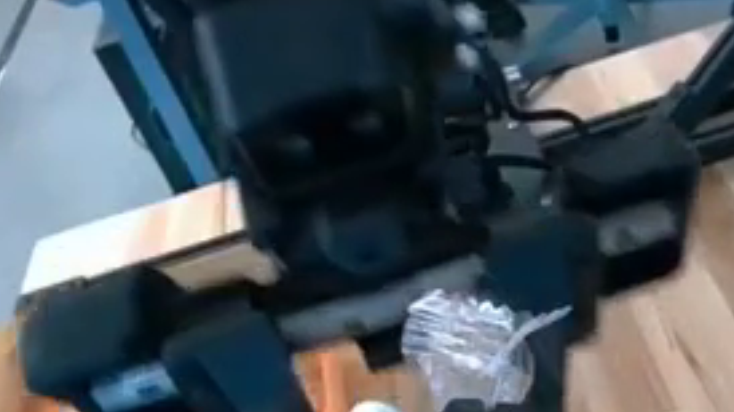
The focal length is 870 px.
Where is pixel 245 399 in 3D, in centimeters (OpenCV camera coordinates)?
(-3.1, 4.9, 21.8)

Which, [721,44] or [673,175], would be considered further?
[721,44]

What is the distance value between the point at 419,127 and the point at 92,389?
0.111 meters

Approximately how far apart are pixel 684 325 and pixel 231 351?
0.391 meters

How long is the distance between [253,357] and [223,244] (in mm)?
506

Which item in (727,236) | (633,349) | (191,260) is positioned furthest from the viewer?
(191,260)

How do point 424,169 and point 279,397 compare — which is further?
point 424,169

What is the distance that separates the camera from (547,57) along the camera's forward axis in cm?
231.4

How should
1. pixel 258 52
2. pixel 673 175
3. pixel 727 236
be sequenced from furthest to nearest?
1. pixel 727 236
2. pixel 673 175
3. pixel 258 52

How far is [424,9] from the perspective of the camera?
0.693ft

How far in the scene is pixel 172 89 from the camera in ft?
5.734

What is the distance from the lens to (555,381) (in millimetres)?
214

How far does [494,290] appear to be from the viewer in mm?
226

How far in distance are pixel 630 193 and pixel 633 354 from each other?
31.8 centimetres

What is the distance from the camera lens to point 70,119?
10.678 ft

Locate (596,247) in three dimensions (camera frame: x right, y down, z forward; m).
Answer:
(0.060, 0.011, 0.227)

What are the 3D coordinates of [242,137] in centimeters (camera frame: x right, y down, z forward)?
(-2.9, -1.6, 21.2)

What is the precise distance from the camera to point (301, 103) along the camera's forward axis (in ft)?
0.684

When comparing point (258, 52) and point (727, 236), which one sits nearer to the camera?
point (258, 52)

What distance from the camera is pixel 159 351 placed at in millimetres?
228

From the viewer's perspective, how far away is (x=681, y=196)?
0.238m

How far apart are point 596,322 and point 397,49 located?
3.91 inches

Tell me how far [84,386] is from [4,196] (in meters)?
2.941
